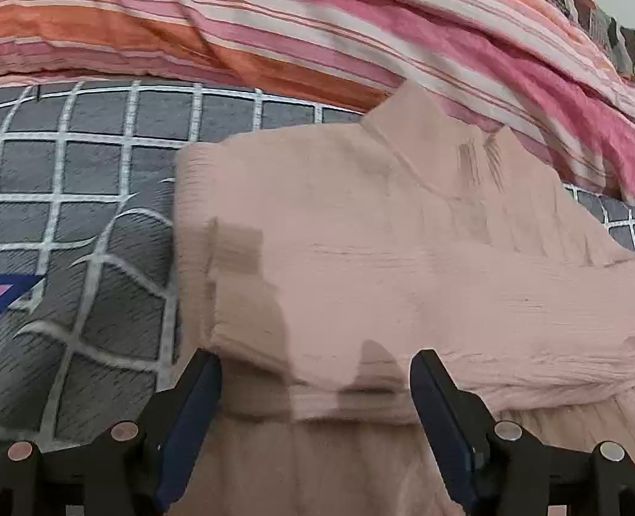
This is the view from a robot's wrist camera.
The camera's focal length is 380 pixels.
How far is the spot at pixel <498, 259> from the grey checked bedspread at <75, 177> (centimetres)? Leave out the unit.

25.3

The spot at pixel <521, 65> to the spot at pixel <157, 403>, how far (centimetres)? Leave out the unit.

35.4

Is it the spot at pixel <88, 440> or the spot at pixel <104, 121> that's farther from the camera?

spot at pixel <104, 121>

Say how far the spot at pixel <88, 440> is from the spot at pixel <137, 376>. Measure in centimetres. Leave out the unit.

3.3

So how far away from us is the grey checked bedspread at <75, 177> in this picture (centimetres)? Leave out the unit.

18.9

